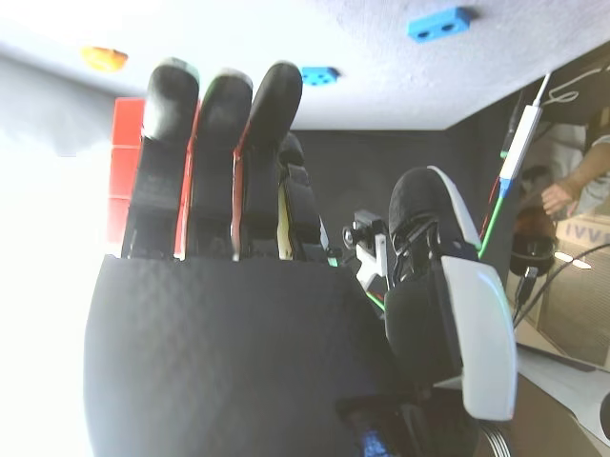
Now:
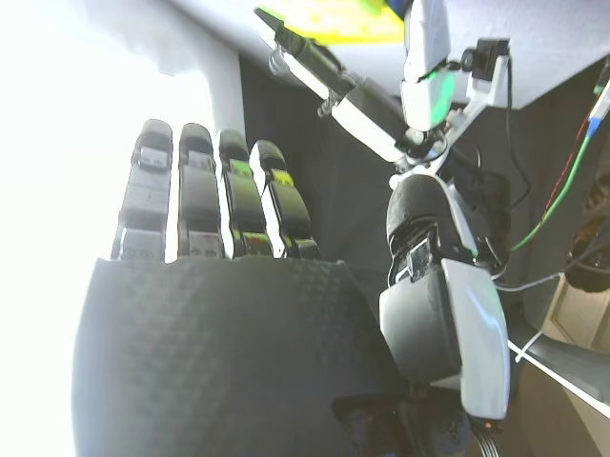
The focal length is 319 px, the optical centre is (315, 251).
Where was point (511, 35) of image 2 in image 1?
[430, 80]
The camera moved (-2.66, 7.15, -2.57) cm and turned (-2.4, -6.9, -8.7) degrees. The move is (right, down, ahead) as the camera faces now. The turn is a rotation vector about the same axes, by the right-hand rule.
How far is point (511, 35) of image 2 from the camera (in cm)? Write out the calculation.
Match in image 1: (430, 80)
Lens distortion: too large to triangulate
Depth ≈ 39.8 cm
